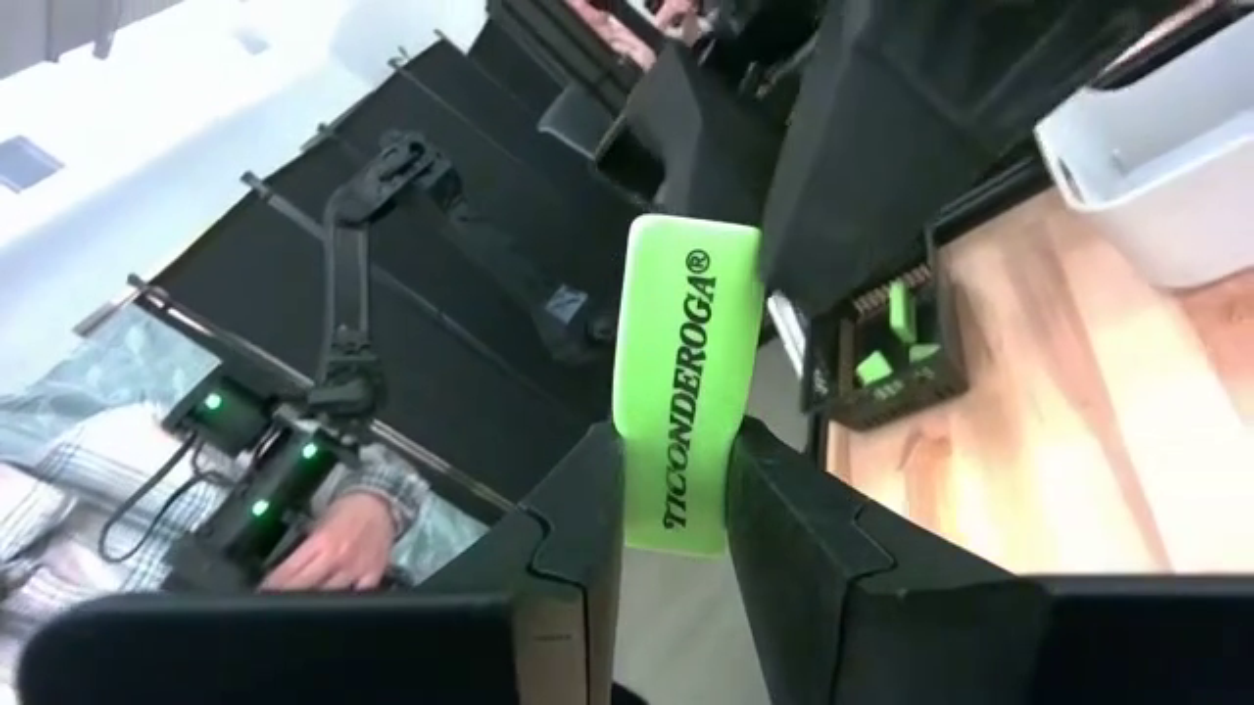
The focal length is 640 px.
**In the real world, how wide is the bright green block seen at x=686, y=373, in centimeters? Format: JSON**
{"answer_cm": 2.0}

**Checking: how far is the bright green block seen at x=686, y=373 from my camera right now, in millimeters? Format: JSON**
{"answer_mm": 95}

